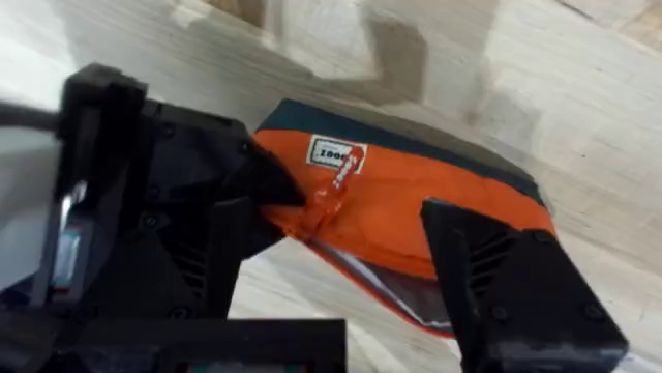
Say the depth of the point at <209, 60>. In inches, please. 10.9 in
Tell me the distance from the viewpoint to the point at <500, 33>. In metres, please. 0.236 m
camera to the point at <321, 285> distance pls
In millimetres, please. 384 mm
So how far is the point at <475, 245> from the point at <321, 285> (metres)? 0.257 m
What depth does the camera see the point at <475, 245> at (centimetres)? 15.0 cm
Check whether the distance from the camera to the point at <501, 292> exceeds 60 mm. yes
